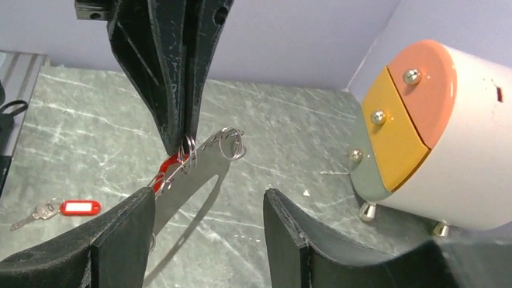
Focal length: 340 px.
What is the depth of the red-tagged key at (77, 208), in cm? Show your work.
Actual size: about 4.9 cm
Opposite edges: (60, 208), (101, 208)
Size in pixels = 101 - 60 = 41 px
Distance from the camera = focal length * actual size / size in pixels = 340 * 4.9 / 41 = 40.6 cm
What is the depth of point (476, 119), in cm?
38.3
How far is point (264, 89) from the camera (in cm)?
75.9
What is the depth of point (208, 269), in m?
0.409
